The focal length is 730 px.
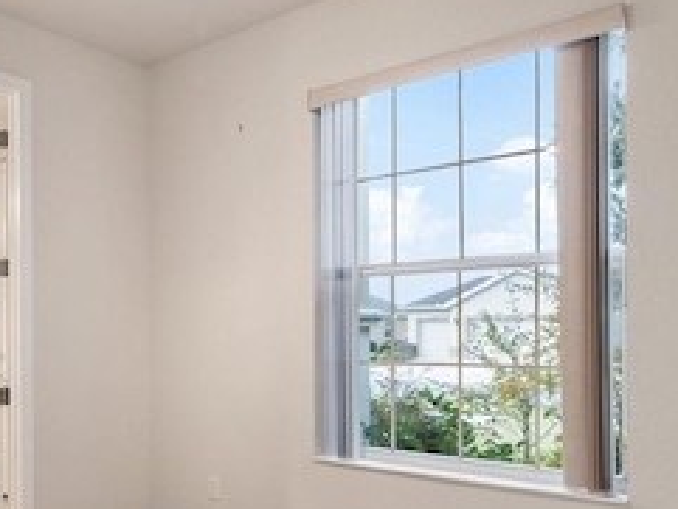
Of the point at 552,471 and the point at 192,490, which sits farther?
the point at 192,490

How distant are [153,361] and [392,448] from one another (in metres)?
1.45

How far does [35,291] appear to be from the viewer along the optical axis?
3399 millimetres

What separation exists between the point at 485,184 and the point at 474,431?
1013mm

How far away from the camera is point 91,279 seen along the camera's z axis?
3714 millimetres

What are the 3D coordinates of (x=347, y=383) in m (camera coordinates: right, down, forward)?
(0.01, 0.61, 3.41)

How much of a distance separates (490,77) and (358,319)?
3.72 ft

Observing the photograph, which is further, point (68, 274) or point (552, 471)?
point (68, 274)

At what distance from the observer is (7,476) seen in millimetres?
3229

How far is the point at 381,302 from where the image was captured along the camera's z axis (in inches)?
135

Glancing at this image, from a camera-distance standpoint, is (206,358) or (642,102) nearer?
(642,102)

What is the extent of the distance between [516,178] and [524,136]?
162 mm

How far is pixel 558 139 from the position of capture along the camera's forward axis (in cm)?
293

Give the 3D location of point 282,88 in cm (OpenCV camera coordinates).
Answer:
(-31, -77, 362)

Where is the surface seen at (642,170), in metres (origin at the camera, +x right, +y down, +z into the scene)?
(0.97, -0.26, 2.78)

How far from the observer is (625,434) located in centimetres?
273

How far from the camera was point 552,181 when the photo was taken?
305 cm

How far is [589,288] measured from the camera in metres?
2.80

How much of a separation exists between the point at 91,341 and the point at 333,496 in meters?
1.48

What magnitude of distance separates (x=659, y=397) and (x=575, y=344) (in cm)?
31

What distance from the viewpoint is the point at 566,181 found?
9.44 feet
